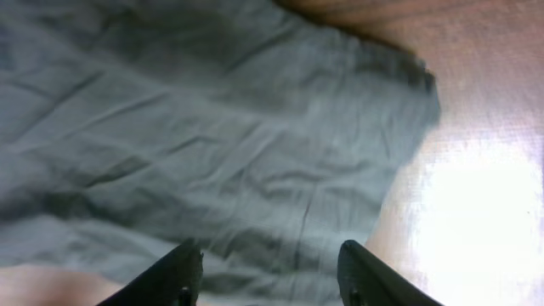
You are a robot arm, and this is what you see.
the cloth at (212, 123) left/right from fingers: left: 4.1 cm
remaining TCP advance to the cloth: 11.5 cm
